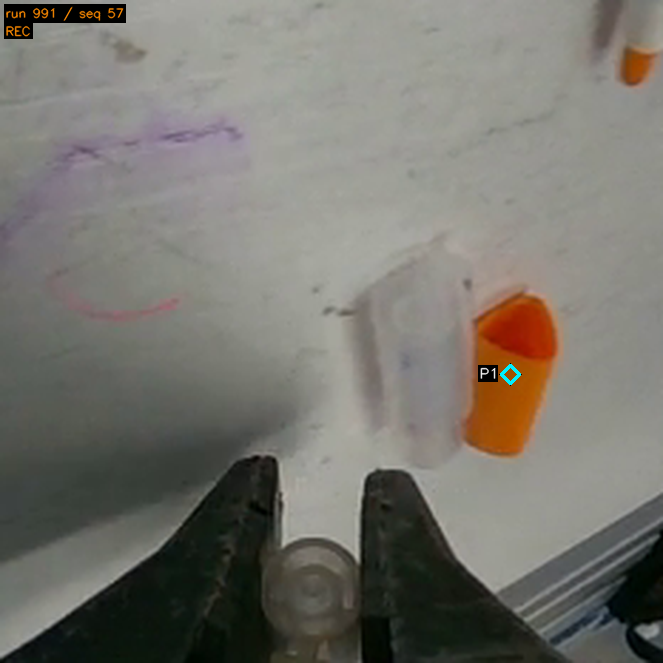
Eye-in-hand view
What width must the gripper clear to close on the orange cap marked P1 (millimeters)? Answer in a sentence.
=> From the image, the width of the orange cap marked P1 is estimated at 11 millimetres.
